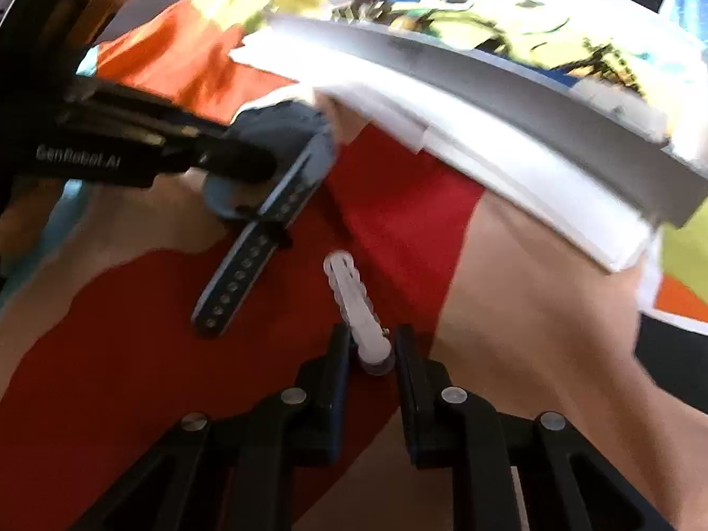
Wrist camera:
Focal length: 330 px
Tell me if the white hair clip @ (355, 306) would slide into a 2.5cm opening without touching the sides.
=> yep
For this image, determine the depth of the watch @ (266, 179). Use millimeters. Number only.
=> 144
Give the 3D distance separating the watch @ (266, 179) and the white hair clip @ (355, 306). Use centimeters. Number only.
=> 7.2
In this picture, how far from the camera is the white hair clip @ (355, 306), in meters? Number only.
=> 0.126
